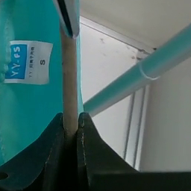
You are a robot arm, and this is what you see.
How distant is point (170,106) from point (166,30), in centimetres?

21.0 cm

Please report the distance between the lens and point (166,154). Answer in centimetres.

69.8 cm

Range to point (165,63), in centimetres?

23.2 cm

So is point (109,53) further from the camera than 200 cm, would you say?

No

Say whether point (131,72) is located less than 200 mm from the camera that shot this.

No

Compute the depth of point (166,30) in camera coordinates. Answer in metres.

0.796 m

